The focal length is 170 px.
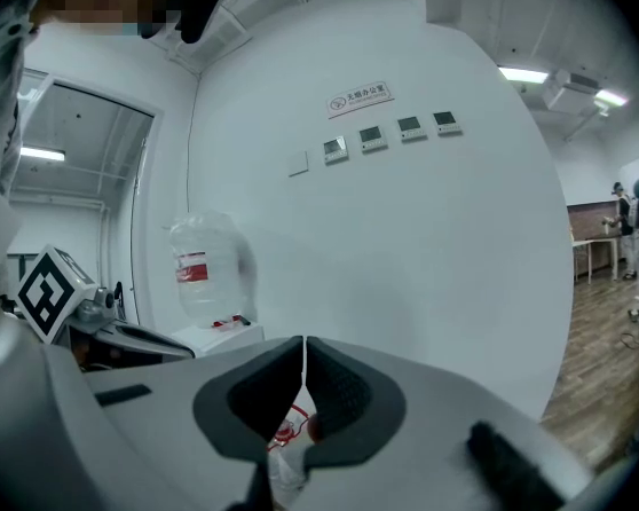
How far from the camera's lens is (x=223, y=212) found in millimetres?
794

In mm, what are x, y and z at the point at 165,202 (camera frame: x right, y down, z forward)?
(-1068, -375, 907)

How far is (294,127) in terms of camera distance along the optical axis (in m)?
0.639

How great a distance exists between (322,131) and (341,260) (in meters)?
0.510

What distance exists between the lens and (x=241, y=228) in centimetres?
74.7

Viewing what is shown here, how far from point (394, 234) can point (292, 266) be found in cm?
37.5

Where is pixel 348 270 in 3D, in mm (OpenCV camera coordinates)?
(97, 51, 571)

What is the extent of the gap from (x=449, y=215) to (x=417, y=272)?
196 millimetres

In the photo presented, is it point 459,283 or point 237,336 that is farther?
point 237,336

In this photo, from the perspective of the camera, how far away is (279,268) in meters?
0.669

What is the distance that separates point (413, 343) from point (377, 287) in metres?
0.222

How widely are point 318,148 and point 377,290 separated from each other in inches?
21.90

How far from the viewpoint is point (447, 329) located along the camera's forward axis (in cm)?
45.5

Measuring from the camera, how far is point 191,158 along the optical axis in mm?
946

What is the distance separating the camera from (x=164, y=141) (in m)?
0.872

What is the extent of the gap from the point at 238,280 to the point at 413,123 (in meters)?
0.900

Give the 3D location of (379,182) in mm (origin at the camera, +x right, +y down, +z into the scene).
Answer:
(198, -235, 527)

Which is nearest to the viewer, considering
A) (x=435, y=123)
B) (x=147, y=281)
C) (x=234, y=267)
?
(x=435, y=123)

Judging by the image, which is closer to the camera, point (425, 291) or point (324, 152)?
point (425, 291)

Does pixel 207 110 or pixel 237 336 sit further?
pixel 207 110

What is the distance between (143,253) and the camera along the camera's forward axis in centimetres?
77.1

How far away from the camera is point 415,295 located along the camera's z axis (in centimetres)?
49.5

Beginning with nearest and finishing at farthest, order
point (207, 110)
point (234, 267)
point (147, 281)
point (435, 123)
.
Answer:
point (435, 123) < point (234, 267) < point (147, 281) < point (207, 110)
